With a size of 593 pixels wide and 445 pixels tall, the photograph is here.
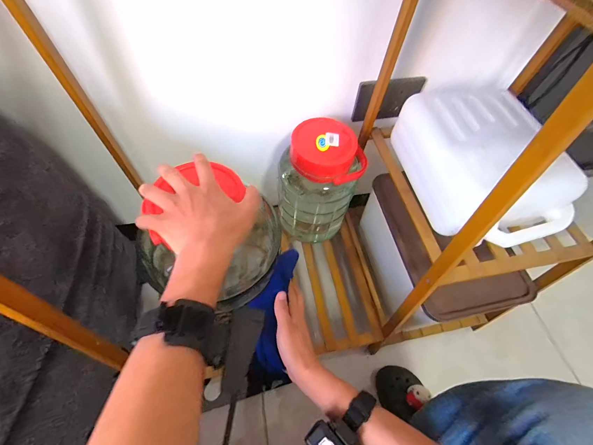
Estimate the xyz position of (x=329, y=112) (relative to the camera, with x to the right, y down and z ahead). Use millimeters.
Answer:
(71, -239, 604)

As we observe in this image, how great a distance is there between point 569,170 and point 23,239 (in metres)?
0.736

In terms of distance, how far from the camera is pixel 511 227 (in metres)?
0.482

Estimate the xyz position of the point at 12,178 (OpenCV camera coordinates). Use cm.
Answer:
(-36.4, -5.6, 35.6)

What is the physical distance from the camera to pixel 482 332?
2.503 feet

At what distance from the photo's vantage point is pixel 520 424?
1.030ft

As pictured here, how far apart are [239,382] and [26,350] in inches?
18.49

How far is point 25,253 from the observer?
13.91 inches

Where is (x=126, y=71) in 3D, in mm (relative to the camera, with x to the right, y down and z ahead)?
(-266, -236, 435)

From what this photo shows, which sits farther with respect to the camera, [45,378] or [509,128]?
[509,128]

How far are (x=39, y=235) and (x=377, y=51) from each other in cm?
60.2

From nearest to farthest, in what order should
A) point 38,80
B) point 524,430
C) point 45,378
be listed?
point 524,430 → point 45,378 → point 38,80

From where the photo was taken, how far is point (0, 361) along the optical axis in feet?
0.994

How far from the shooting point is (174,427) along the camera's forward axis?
0.187 m

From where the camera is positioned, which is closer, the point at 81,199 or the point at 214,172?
the point at 214,172

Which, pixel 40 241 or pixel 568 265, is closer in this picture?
pixel 40 241

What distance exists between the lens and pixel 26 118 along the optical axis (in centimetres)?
47.1

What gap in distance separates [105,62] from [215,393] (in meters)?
0.695

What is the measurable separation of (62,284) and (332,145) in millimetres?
478

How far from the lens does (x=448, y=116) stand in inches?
16.98

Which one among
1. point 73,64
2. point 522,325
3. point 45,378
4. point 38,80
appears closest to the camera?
point 45,378

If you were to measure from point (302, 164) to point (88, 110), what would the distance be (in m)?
0.347

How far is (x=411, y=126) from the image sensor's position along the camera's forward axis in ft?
1.516
